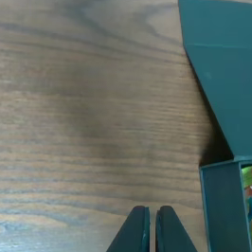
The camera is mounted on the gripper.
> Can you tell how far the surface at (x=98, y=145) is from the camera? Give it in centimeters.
35.6
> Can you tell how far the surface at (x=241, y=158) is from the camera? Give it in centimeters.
30.2
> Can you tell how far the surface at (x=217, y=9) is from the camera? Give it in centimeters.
43.5
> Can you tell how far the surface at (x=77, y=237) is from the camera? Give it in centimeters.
33.2
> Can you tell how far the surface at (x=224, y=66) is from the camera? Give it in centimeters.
39.5
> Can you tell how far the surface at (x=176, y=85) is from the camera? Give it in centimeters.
39.5
